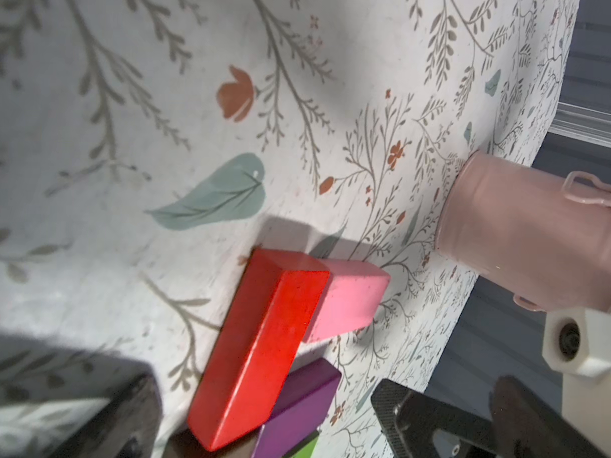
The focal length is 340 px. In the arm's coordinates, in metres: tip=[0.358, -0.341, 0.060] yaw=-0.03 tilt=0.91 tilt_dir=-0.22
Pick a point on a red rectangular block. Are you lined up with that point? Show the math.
Red rectangular block: at (283, 280)
Where the gripper would land if lowered straight down: (269, 342)
Gap right in the image: about 0.008 m
Gap up in the image: about 0.019 m
Image right, in the arm's axes = (cos(yaw), sin(yaw)) = (cos(-0.03), sin(-0.03)) = (1.000, -0.030)
Image up, in the arm's axes = (-sin(yaw), cos(yaw)) = (0.030, 1.000)
Move = gap right * image right + gap up * image up = 0.008 * (1.000, -0.030) + 0.019 * (0.030, 1.000) = (0.009, 0.019) m
Target = tip + move = (0.358, -0.341) + (0.009, 0.019) = (0.367, -0.322) m
Distance to move = sqrt(0.009^2 + 0.019^2) = 0.021 m
Lined up (within 0.02 m)? 0.021 >= 0.02, so no
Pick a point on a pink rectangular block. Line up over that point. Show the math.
Pink rectangular block: at (357, 286)
Where the gripper would land if lowered straight down: (269, 342)
Gap right in the image: about 0.045 m
Gap up in the image: about -0.014 m, after correcting for the viewing angle (in raw pixels, the point is above the landing spot)
Image right, in the arm's axes = (cos(yaw), sin(yaw)) = (cos(-0.03), sin(-0.03)) = (1.000, -0.030)
Image up, in the arm's axes = (-sin(yaw), cos(yaw)) = (0.030, 1.000)
Move = gap right * image right + gap up * image up = 0.045 * (1.000, -0.030) + (-0.014) * (0.030, 1.000) = (0.045, -0.015) m
Target = tip + move = (0.358, -0.341) + (0.045, -0.015) = (0.403, -0.356) m
Distance to move = sqrt(0.045^2 + (-0.015)^2) = 0.047 m
Lined up before the move (within 0.02 m)? 0.047 >= 0.02, so no
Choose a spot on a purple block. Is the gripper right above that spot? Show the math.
Purple block: at (300, 411)
Where the gripper would land if lowered straight down: (269, 342)
Gap right in the image: about 0.010 m
Gap up in the image: about -0.060 m
Image right, in the arm's axes = (cos(yaw), sin(yaw)) = (cos(-0.03), sin(-0.03)) = (1.000, -0.030)
Image up, in the arm's axes = (-sin(yaw), cos(yaw)) = (0.030, 1.000)
Move = gap right * image right + gap up * image up = 0.010 * (1.000, -0.030) + (-0.060) * (0.030, 1.000) = (0.008, -0.060) m
Target = tip + move = (0.358, -0.341) + (0.008, -0.060) = (0.366, -0.401) m
Distance to move = sqrt(0.008^2 + (-0.060)^2) = 0.061 m
Lined up (within 0.02 m)? 0.061 >= 0.02, so no
